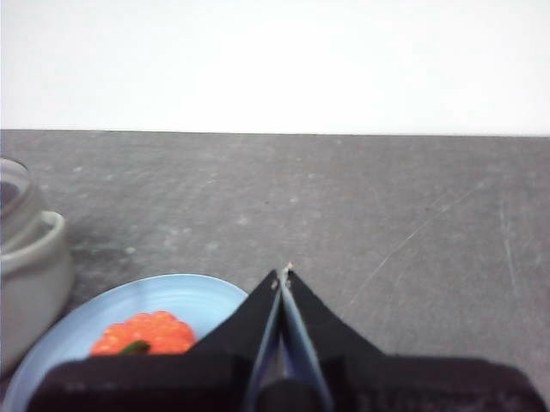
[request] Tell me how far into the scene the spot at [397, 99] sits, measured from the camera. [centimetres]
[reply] 73.7
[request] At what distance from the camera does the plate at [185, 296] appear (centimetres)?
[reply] 39.1
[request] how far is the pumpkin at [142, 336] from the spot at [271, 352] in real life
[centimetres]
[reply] 22.1
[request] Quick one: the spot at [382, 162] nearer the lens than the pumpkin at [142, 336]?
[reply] no
